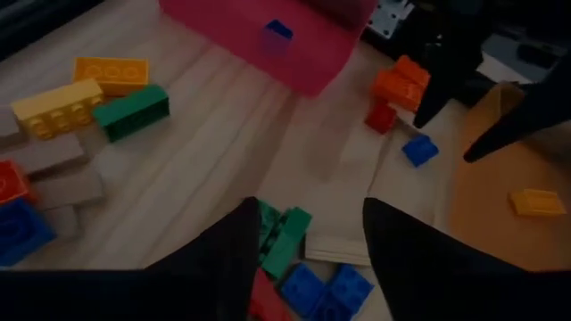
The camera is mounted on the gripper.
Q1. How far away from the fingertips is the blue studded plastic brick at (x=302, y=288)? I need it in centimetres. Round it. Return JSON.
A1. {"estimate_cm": 17}

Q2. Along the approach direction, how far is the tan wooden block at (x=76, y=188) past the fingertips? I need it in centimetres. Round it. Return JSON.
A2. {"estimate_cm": 12}

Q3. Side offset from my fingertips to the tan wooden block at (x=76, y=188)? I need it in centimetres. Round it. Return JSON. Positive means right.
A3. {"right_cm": -18}

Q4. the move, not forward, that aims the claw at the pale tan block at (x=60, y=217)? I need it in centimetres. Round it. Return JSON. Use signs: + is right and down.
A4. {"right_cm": -19, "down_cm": 6}

